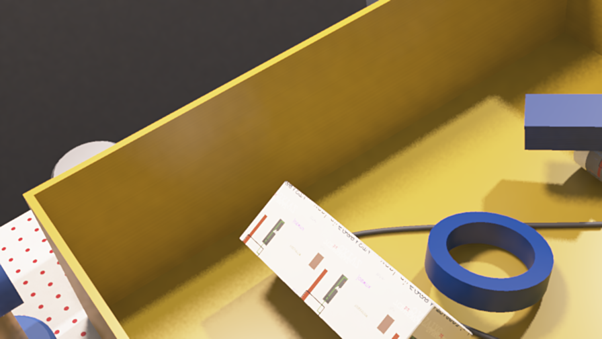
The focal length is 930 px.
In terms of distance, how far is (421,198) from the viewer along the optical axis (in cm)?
89.5

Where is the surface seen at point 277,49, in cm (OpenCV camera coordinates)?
(-3.7, -19.2, 148.6)

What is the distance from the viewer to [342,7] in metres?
1.52

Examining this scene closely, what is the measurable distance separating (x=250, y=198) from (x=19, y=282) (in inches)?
9.35

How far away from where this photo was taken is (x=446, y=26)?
90.7 centimetres

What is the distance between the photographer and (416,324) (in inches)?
26.54

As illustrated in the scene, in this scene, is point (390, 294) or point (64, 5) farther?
point (64, 5)

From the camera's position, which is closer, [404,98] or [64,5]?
[404,98]

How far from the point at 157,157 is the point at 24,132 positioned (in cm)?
56.7

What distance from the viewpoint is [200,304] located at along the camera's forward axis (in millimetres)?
844

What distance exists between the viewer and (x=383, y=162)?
3.062 feet

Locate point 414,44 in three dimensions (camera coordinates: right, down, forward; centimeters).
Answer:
(10.9, -12.1, 89.4)

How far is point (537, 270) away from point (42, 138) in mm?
785

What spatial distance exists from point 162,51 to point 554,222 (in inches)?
27.35

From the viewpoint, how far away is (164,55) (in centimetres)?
135.6

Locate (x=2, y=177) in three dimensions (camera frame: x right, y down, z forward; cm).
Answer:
(-42.0, 1.2, 130.6)

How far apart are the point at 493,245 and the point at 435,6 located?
0.23 m

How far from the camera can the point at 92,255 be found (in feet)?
2.64

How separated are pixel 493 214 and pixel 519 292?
0.330 feet

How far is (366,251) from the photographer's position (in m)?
0.73

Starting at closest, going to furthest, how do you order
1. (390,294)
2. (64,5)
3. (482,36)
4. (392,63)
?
(390,294), (392,63), (482,36), (64,5)

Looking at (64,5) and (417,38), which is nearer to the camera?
(417,38)

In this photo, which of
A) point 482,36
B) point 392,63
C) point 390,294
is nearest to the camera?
point 390,294
